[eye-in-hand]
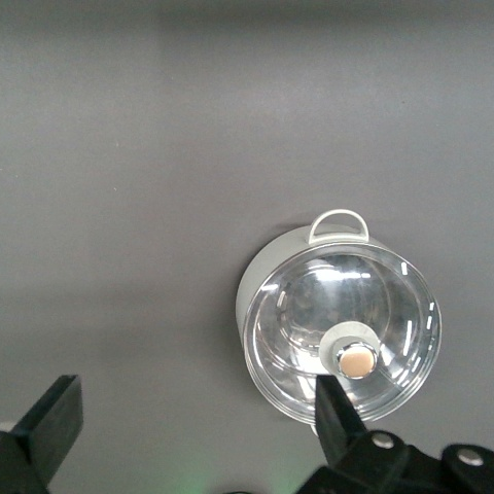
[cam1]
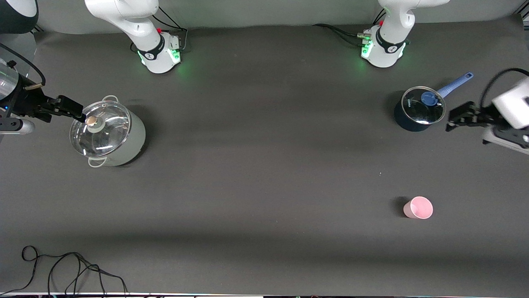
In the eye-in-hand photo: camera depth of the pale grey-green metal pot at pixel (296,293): 23 inches
